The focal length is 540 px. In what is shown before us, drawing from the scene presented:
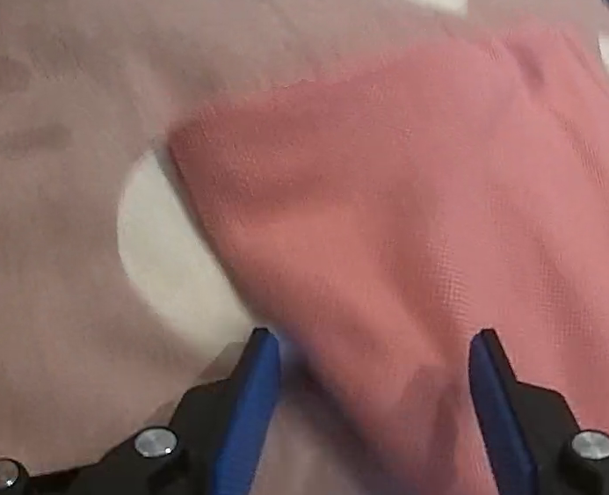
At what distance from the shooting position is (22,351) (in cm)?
9.9

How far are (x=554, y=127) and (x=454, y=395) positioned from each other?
139mm

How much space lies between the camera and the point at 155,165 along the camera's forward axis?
5.28 inches

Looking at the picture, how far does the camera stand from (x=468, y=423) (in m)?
0.120

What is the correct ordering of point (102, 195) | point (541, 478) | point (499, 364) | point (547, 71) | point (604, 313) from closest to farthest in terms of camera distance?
point (541, 478), point (499, 364), point (102, 195), point (604, 313), point (547, 71)

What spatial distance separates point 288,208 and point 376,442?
6.1cm

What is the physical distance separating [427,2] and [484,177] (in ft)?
0.384

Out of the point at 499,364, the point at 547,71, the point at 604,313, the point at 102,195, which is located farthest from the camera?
the point at 547,71

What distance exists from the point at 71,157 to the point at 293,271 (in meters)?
0.062

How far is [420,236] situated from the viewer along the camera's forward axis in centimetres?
14.2

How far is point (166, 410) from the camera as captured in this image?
4.20 inches

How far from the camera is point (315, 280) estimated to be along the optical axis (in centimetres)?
12.7

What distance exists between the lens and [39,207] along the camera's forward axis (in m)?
0.115

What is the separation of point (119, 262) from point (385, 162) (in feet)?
0.254

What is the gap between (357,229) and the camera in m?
0.139

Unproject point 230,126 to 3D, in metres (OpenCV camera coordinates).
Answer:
(-0.020, -0.032, 0.139)

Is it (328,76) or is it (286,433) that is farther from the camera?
(328,76)

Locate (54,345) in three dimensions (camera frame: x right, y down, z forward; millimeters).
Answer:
(-53, 21, 103)

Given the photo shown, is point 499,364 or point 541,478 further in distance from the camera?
point 499,364

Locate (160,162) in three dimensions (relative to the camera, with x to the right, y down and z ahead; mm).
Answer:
(-37, -21, 135)

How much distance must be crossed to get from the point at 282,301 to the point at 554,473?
0.234ft

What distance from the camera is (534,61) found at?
0.231 meters
